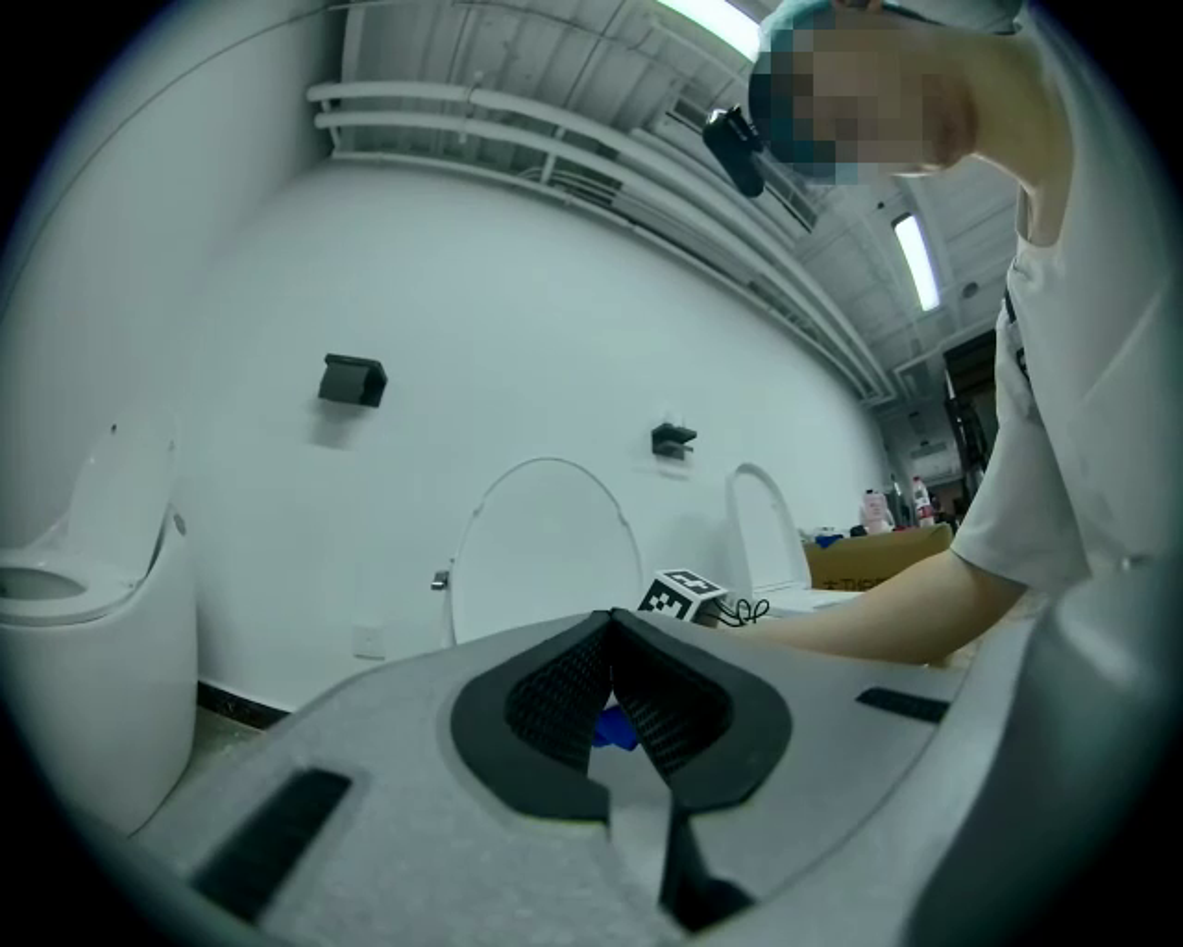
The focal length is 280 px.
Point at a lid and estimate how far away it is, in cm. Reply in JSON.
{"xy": [548, 548], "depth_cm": 50.9}
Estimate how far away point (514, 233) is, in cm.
105.9
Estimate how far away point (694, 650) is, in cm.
7.2
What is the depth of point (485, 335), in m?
0.89
